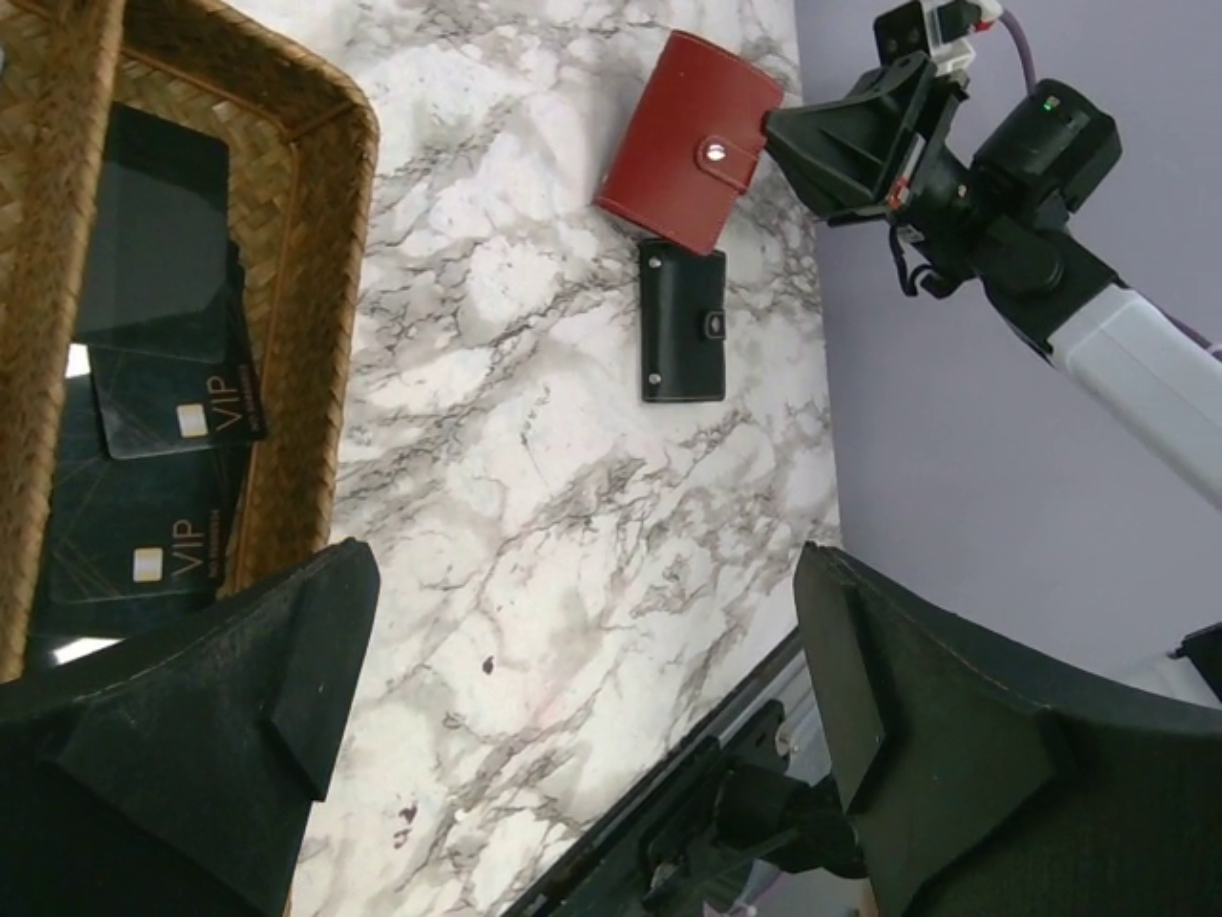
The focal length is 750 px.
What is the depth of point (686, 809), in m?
0.54
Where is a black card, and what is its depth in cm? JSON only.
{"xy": [163, 405], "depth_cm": 25.8}
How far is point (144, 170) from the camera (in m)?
0.26
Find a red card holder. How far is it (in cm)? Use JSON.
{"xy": [694, 142], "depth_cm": 42.2}
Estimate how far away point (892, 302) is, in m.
0.69
